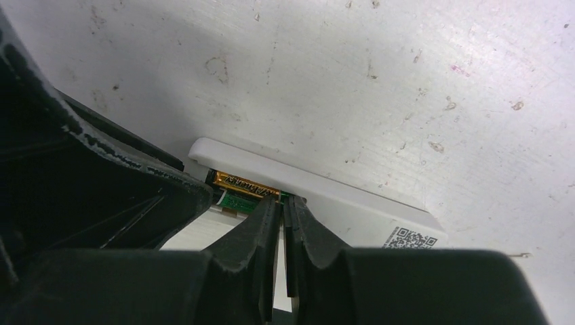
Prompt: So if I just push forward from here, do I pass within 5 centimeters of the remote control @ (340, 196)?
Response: yes

